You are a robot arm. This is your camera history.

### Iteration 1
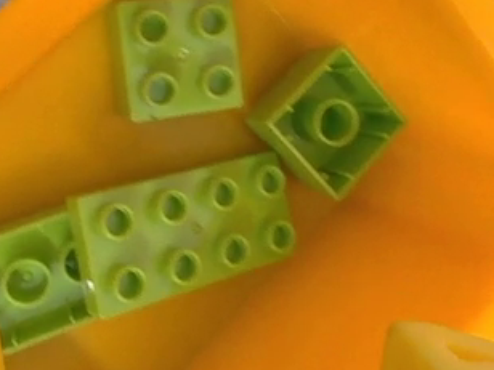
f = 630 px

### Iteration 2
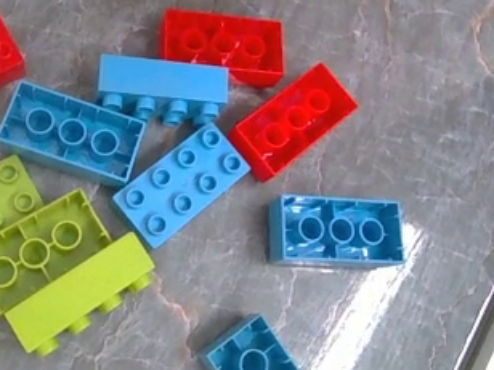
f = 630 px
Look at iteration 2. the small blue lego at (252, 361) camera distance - 30 cm

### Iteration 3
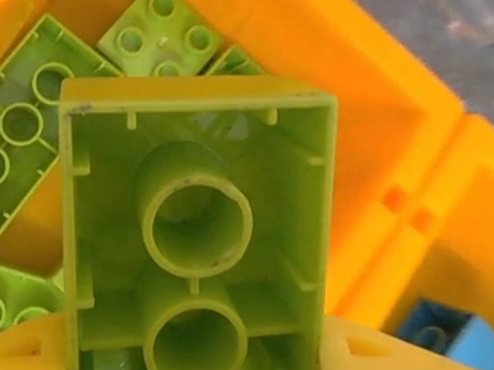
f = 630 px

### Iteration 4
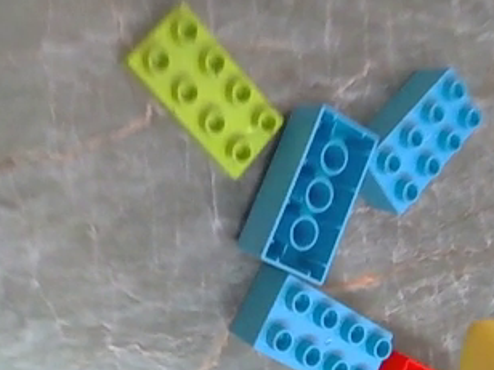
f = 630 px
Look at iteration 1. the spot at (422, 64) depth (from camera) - 15 cm
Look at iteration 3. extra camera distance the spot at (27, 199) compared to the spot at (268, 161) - 12 cm
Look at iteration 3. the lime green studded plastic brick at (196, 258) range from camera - 8 cm
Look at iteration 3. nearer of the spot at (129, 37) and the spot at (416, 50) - the spot at (129, 37)
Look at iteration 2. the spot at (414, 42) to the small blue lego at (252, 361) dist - 21 cm
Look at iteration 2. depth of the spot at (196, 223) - 32 cm
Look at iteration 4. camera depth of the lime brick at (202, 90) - 23 cm
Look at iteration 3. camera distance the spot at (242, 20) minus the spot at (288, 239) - 10 cm
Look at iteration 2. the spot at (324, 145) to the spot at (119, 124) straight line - 12 cm
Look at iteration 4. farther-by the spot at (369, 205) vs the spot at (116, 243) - 6 cm
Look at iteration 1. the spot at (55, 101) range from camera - 17 cm
